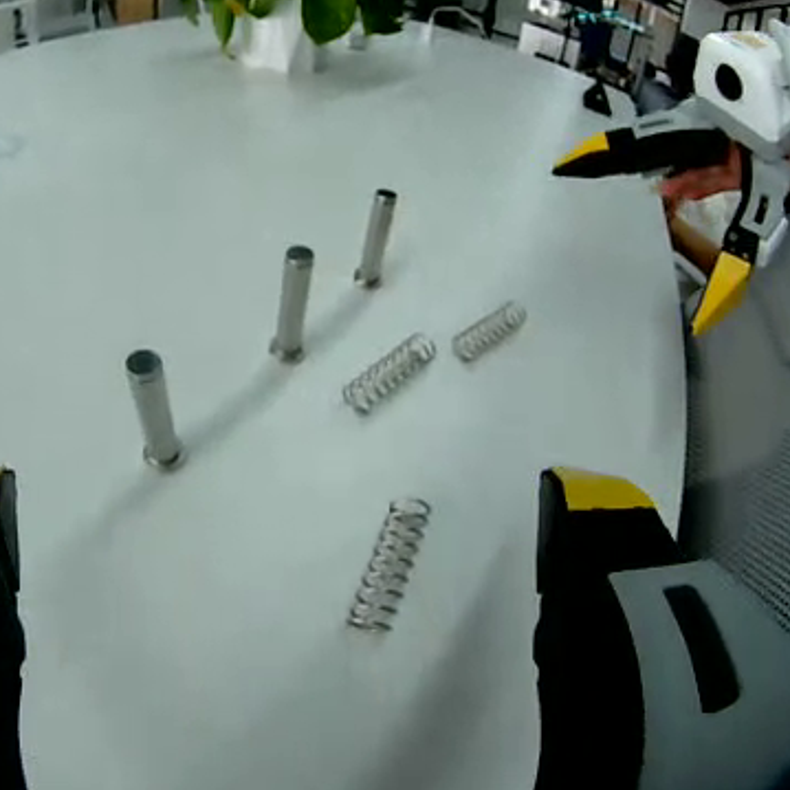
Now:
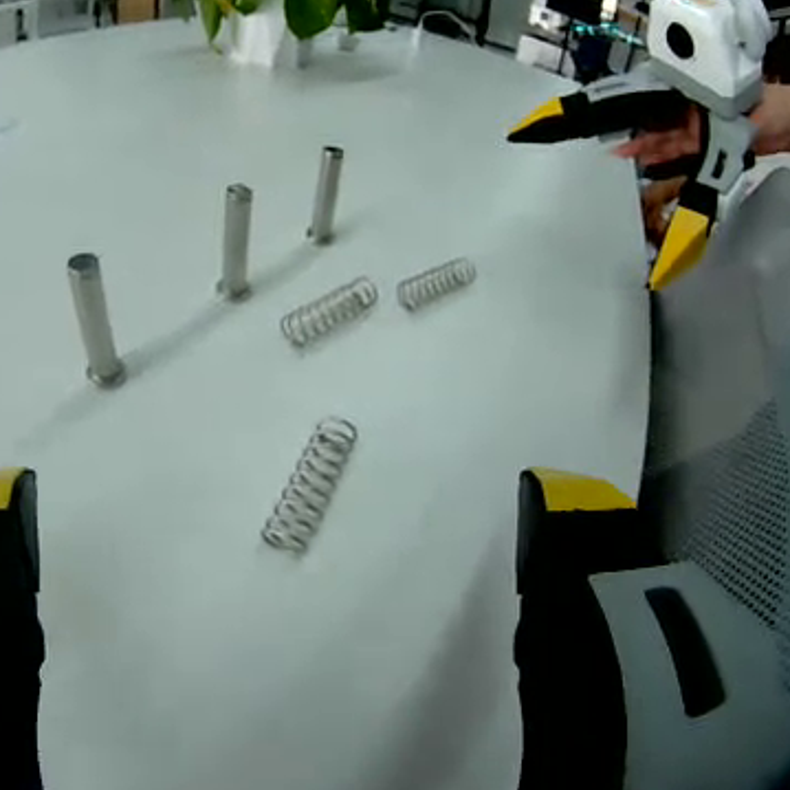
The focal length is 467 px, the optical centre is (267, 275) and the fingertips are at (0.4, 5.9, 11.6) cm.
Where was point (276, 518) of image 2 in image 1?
[361, 606]
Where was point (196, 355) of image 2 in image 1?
[256, 428]
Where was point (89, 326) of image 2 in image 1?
[149, 421]
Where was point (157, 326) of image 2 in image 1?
[211, 396]
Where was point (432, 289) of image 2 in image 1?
[486, 338]
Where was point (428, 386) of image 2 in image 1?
[489, 447]
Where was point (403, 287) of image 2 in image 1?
[459, 339]
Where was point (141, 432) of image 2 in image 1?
[209, 518]
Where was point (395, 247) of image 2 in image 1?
[440, 287]
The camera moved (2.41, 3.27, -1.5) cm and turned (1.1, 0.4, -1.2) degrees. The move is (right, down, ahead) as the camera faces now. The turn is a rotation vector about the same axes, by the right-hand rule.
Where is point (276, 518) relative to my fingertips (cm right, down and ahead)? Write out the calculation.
Same point in image 1: (361, 606)
Lens distortion: too large to triangulate
Depth ≈ 14.4 cm
Right of the camera ≈ 0.3 cm
Down from the camera ≈ 8.3 cm
Offset = (right, down, depth) − fingertips = (0.3, 8.3, 14.4) − (0.4, 5.9, 11.6) = (-0.1, 2.4, 2.8) cm
Is that point where the fingertips would close? no
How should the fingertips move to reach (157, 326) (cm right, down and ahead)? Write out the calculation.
Same point in image 1: (211, 396)
Lens distortion: small
Corrected for the turn = (211, 396) rotated by (-1.1, -0.4, 1.2) degrees = (205, 404)
Disparity in y = 404 − 326 = 78 px
Pixels from centre = 404 − 275 = 129 px
Depth = (focal length × move down − pixels from centre × move ahead) ÷ disparity = (467 × 3.27 − 129 × (-1.5)) ÷ 78 = (1527.09 − (-193.5)) ÷ 78 = 1720.59 ÷ 78 = 22.1 cm
Right of the camera = (x − centre x) × depth ÷ focal length = (157 − 267) × 22.1 ÷ 467 = -5.2 cm
Down from the camera = (y − centre y) × depth ÷ focal length = (326 − 275) × 22.1 ÷ 467 = 2.4 cm
Offset = (right, down, depth) − fingertips = (-5.2, 2.4, 22.1) − (0.4, 5.9, 11.6) = (-5.6, -3.5, 10.5) cm
Is that point where the fingertips would close? no
